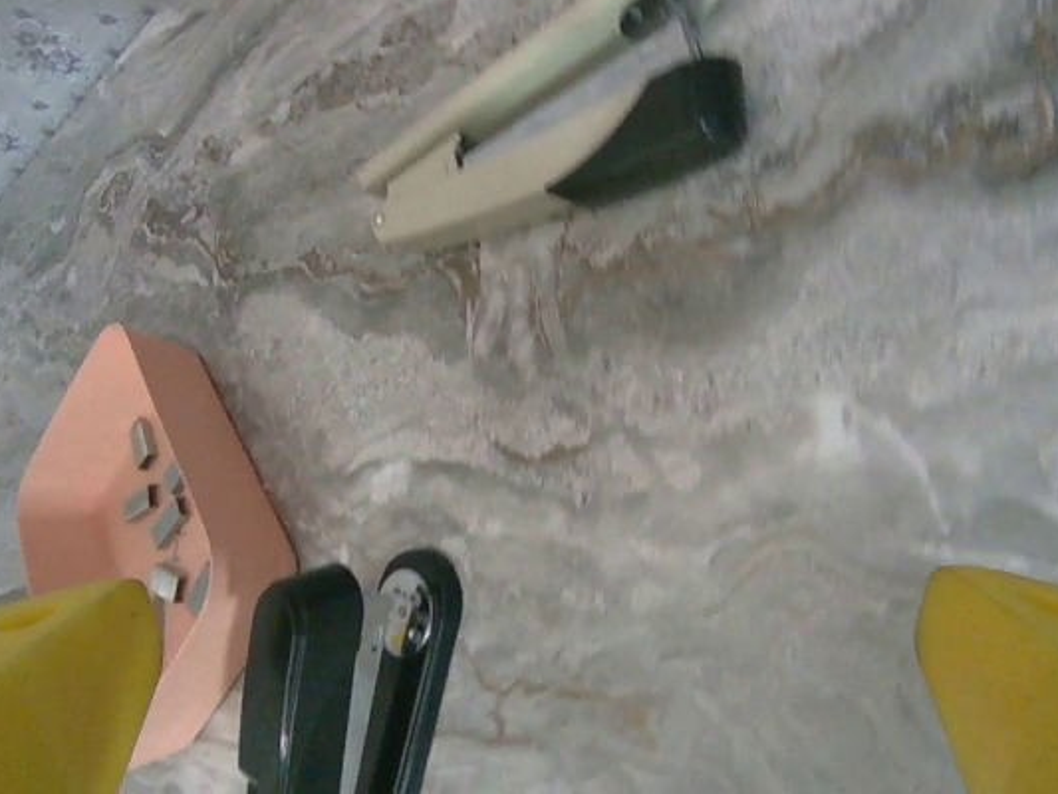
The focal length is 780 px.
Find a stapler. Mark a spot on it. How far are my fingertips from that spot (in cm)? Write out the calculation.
Where the fingertips would meet: at (539, 612), depth ≈ 9.3 cm
Stapler: at (675, 124), depth ≈ 22.3 cm
Forward = object depth − fingertip depth = 22.3 − 9.3 = 13.0 cm
Right of the fingertips ≈ 4.1 cm
Down from the fingertips ≈ -9.1 cm
Straight-line distance = √(forward² + right² + down²) = √(13.0² + 4.1² + (-9.1)²) = 16.4 cm
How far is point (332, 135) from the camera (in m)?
0.382
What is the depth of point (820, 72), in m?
0.227
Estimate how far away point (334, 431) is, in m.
0.330
